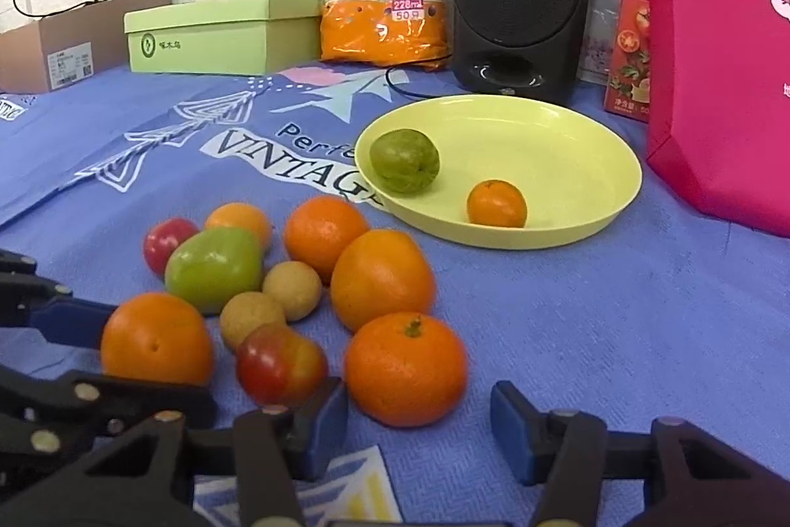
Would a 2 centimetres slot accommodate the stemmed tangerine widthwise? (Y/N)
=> N
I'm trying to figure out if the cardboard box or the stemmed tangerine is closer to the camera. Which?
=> Between the cardboard box and the stemmed tangerine, the one more in the foreground is the stemmed tangerine.
